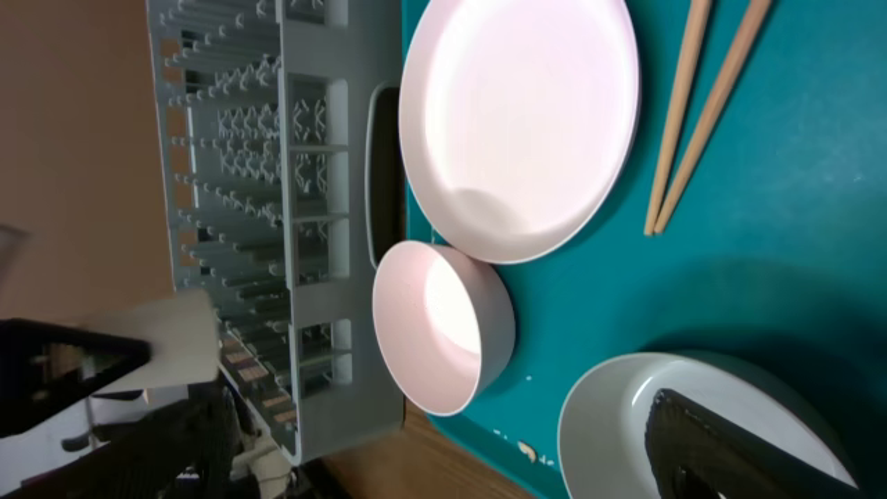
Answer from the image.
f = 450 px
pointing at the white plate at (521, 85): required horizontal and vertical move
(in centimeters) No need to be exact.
right 5 cm / up 5 cm
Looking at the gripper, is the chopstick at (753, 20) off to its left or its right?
right
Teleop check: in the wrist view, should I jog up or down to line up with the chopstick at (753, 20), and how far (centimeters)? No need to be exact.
up 8 cm
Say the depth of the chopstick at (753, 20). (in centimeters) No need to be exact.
approximately 18 cm
